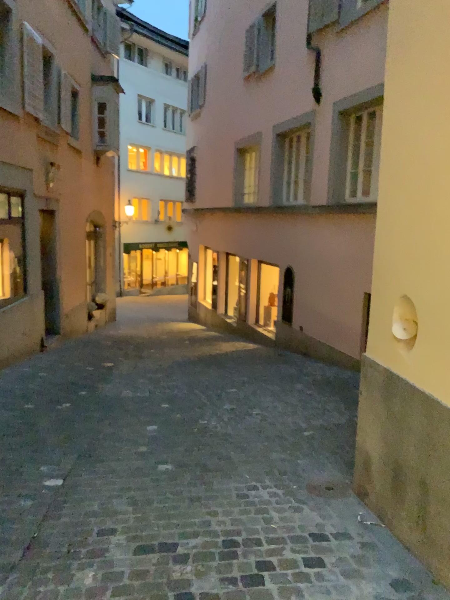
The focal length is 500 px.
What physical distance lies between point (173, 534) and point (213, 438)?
150 cm

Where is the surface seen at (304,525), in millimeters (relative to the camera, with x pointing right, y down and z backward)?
(433, 1243, -2686)

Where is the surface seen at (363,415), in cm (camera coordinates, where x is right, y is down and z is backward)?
(82, 72, -296)

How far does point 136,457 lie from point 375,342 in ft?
6.45

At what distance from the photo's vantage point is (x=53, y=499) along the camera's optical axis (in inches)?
119

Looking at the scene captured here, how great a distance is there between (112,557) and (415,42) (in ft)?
9.41

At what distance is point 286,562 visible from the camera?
2.34m

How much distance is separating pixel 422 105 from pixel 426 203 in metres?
0.47

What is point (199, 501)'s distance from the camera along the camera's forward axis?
297 cm

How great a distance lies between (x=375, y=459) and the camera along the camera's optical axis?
9.27 feet

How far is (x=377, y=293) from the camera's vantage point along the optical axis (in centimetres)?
285

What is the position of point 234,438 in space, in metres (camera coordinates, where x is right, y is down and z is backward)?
(0.08, 1.18, -4.09)

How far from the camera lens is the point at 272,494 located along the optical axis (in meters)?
3.05

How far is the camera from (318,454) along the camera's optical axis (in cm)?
371

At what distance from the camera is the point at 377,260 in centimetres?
280

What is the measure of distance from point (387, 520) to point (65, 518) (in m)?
1.76

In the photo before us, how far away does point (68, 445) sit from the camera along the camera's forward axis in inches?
156
